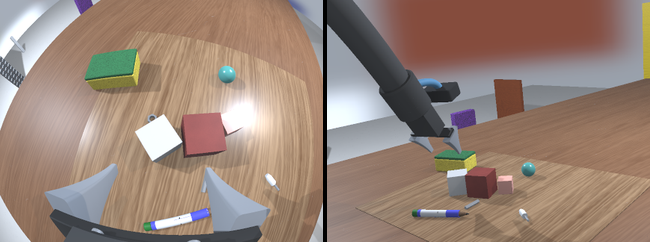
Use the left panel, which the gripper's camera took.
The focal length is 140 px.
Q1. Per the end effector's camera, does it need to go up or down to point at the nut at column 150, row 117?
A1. Go up to aim at the nut at column 150, row 117.

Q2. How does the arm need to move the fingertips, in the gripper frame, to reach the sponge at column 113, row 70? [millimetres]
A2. 85 millimetres left, 85 millimetres up and 128 millimetres forward from the fingertips.

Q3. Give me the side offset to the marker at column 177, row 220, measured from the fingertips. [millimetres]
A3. Should be 14 millimetres right.

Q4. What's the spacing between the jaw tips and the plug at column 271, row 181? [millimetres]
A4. My estimate: 187 millimetres.

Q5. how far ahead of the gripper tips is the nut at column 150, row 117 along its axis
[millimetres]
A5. About 120 millimetres along the axis.

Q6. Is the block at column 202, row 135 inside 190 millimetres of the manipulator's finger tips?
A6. Yes.

